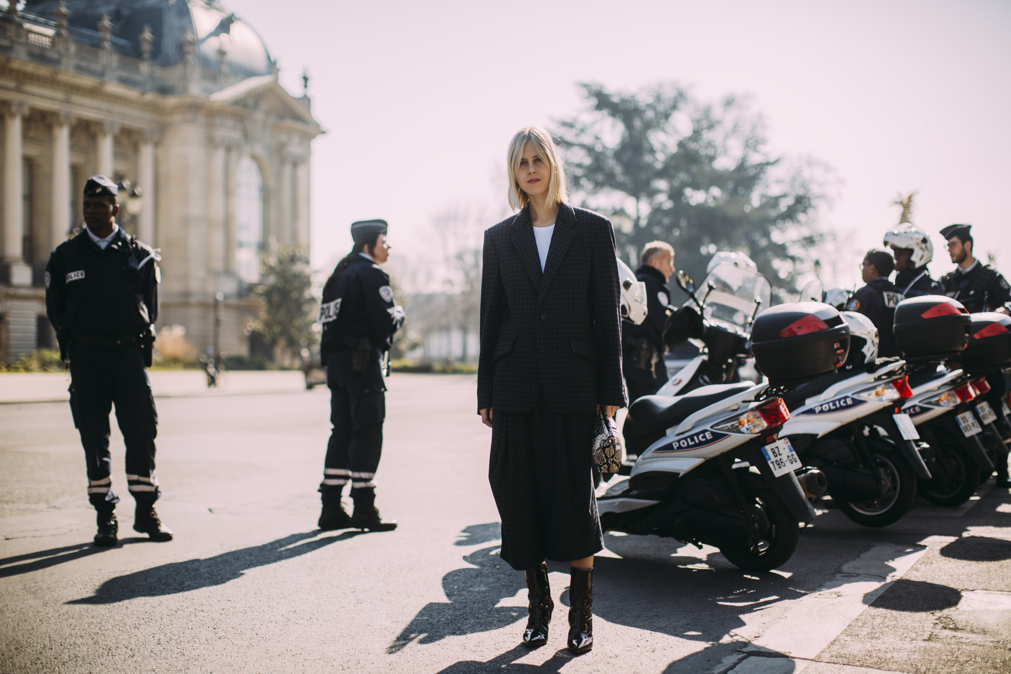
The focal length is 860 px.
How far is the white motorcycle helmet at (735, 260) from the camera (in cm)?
623.4
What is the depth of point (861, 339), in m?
5.617
